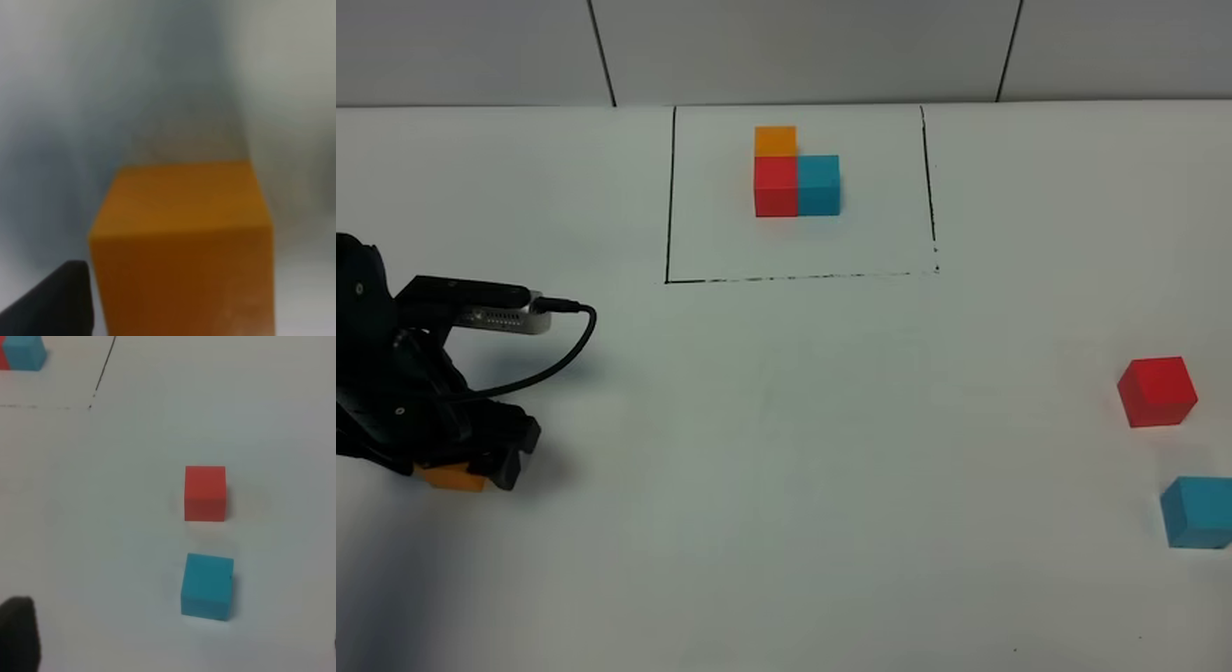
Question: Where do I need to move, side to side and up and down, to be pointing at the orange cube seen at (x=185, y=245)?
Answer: Left by 0.011 m, up by 0.020 m.

